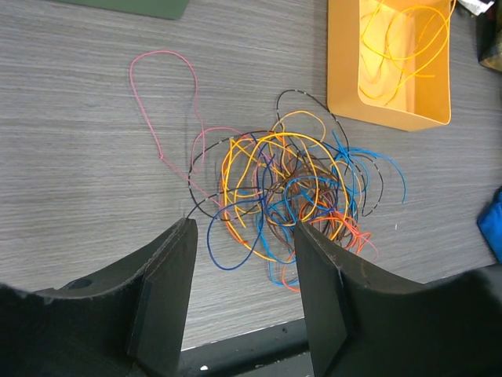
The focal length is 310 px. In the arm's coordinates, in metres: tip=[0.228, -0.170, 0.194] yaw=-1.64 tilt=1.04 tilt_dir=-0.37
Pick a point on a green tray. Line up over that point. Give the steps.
Green tray: pixel (162, 11)
Spot straight below the gripper: (164, 222)
Error right in the image: about -0.011 m
Error up in the image: about 0.209 m
Image right, in the arm's axes = (cos(yaw), sin(yaw)) = (cos(-1.64), sin(-1.64)) = (-0.069, -0.998)
Image up, in the arm's axes = (-sin(yaw), cos(yaw)) = (0.998, -0.069)
Move = error right * image right + error up * image up = -0.011 * (-0.069, -0.998) + 0.209 * (0.998, -0.069) = (0.209, -0.003) m
New position = tip + move = (0.228, -0.170) + (0.209, -0.003) = (0.437, -0.173) m
Length of the move = sqrt(0.209^2 + (-0.003)^2) = 0.209 m
Lined up already (within 0.02 m)? 0.209 >= 0.02, so no
